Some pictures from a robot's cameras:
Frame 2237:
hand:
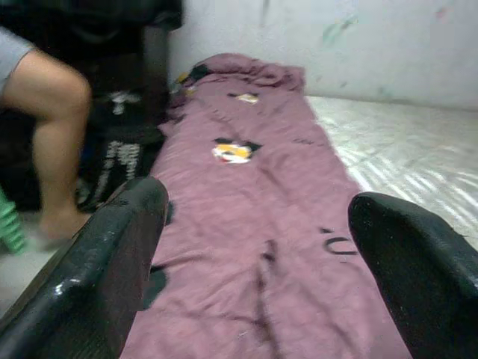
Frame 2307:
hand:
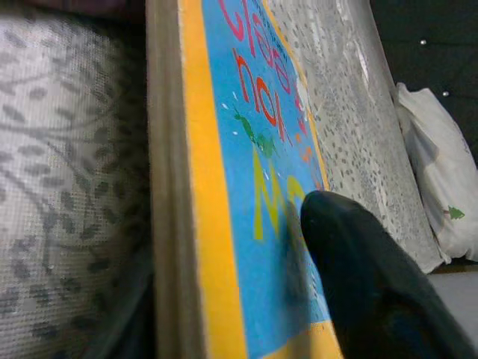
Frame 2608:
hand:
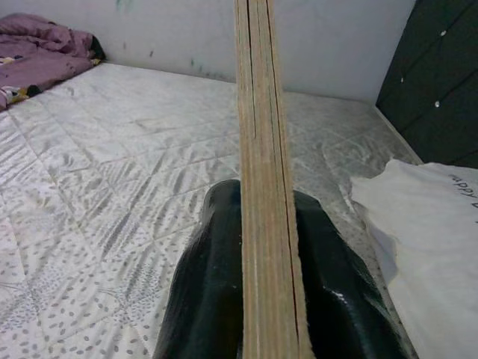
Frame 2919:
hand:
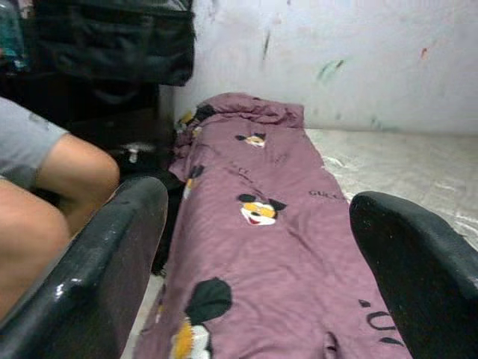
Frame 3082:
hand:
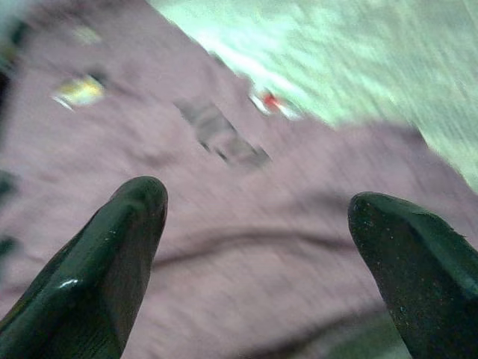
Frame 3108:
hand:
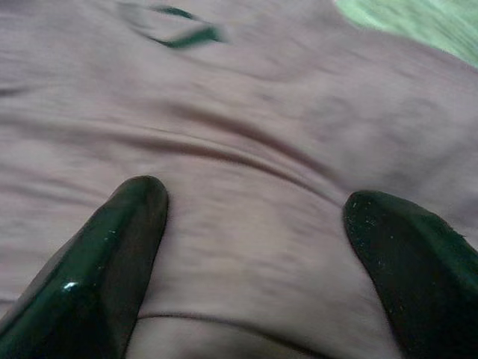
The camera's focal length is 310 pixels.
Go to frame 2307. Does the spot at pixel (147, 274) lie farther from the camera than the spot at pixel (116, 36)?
No
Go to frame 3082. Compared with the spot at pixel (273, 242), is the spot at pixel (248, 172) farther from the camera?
Yes
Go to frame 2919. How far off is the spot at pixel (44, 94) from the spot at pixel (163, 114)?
I'd say 36.3 cm.
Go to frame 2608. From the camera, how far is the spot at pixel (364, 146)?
That's 99.2 cm.
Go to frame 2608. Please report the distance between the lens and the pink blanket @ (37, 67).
Roughly 111.7 cm from the viewpoint.
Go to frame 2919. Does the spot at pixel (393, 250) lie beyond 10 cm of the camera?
No
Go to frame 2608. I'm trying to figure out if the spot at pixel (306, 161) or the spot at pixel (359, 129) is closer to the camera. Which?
The spot at pixel (306, 161) sits closer.
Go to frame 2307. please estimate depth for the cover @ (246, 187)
Around 8.0 cm.
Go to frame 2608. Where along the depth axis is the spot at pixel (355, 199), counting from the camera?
I'd say 68.5 cm.
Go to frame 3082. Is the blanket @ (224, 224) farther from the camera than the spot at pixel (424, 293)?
Yes
